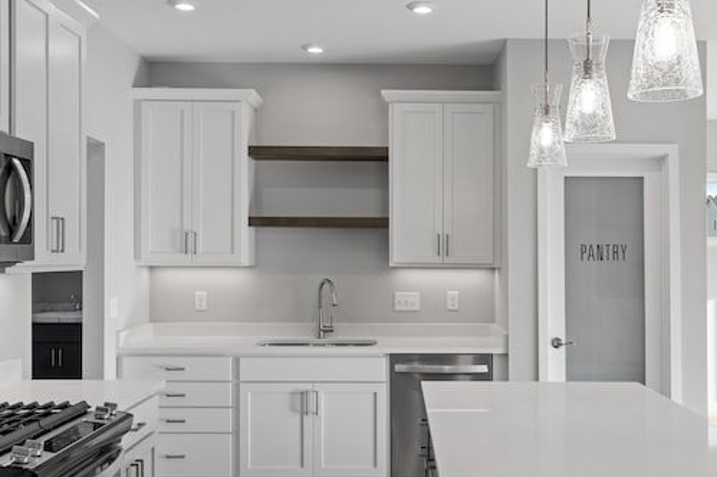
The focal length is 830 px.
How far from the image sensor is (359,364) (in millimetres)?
4468

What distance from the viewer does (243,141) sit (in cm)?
477

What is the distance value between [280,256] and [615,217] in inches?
78.7

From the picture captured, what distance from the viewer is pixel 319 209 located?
5099mm

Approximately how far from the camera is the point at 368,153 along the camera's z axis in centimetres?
480

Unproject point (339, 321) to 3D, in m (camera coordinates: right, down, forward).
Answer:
(-0.11, 0.50, 5.06)

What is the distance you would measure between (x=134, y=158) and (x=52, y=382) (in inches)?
75.8

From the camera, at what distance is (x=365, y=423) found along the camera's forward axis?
4471mm

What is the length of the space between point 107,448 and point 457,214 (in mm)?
2776

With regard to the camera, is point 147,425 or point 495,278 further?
point 495,278

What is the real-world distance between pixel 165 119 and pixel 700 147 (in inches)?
118

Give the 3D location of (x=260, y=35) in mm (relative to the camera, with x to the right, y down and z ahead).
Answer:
(-523, -1092, 4458)

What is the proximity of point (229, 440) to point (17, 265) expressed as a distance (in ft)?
6.84

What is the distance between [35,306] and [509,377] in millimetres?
2574

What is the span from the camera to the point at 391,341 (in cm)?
479

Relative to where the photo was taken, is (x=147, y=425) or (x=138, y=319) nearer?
(x=147, y=425)

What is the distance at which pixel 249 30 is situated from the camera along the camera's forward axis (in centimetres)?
438

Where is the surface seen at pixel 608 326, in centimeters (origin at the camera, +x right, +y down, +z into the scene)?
(138, 49, 451)

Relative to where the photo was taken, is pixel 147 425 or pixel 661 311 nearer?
pixel 147 425

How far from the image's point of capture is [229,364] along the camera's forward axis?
448cm

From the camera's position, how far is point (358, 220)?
188 inches
